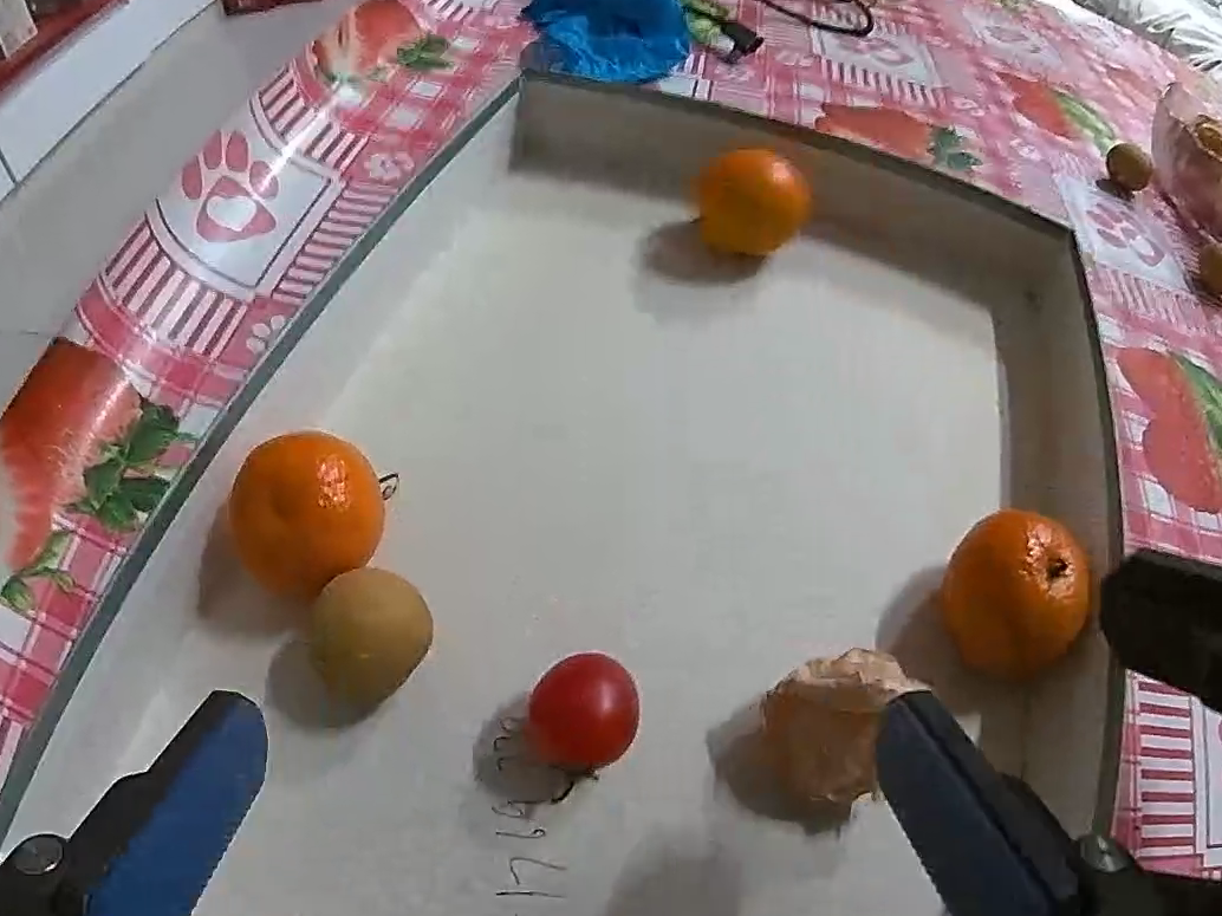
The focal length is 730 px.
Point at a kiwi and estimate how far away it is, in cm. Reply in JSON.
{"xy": [371, 634], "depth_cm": 13.4}
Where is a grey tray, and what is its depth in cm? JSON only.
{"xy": [1048, 348], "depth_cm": 19.3}
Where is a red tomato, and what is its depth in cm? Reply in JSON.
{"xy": [584, 708], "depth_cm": 12.8}
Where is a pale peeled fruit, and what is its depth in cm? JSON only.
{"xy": [824, 738], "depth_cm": 12.5}
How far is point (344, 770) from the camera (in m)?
0.14
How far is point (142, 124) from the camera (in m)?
1.25
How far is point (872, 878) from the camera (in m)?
0.13
